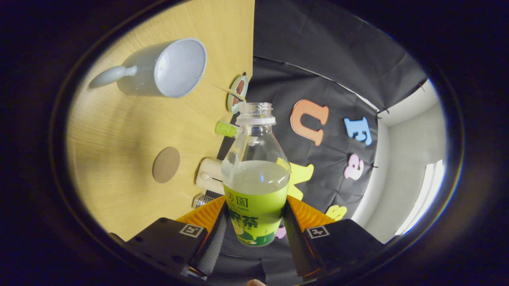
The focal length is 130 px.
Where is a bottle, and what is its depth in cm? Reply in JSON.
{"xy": [255, 167], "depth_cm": 9.6}
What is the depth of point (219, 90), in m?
0.479
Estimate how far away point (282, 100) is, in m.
0.741
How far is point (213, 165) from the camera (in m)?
0.564
